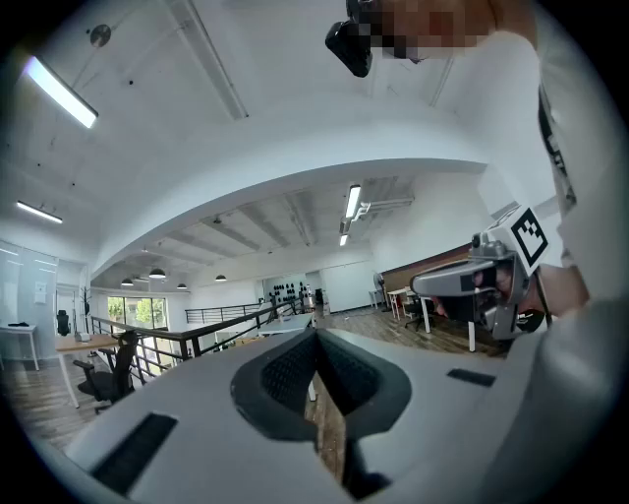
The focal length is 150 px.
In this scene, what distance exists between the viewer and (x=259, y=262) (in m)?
6.601

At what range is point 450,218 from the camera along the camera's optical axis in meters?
2.075

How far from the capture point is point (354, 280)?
243.22 inches

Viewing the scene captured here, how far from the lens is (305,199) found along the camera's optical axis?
372.5 cm

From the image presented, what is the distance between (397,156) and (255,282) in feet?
21.780

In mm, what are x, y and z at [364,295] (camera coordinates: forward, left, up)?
(6007, -2152, -1782)

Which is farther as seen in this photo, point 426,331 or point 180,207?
point 426,331

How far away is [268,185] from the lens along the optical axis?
1226 mm

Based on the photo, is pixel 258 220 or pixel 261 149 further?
pixel 258 220

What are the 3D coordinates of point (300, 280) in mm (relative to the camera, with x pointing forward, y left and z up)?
(6311, 571, -1126)

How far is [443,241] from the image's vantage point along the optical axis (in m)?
2.365

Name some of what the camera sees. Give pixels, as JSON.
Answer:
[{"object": "white sleeve", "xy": [579, 196]}]

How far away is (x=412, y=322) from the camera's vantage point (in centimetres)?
297.8

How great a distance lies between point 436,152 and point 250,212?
4150 millimetres

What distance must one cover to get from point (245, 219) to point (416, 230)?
4.932 meters

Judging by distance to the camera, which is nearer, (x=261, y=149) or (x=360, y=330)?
(x=261, y=149)

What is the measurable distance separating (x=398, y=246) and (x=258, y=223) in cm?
444.6

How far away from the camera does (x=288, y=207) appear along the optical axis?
3.649 m
